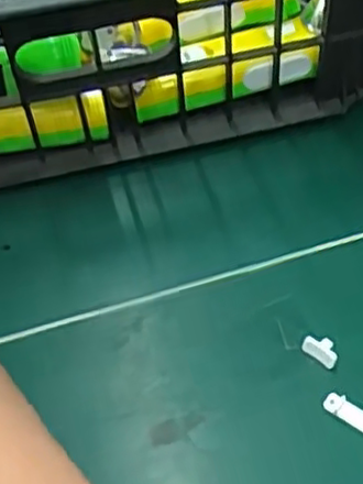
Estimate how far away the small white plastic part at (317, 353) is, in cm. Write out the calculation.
Opposite edges: (305, 337), (337, 360)
True span ≈ 2.2 cm
Span in pixels = √((337 − 305)² + (360 − 337)²) = 39 px
Focal length ≈ 740 px
Distance from the camera = focal length × true span ÷ span in pixels = 740 × 2.2 ÷ 39 = 41.7 cm
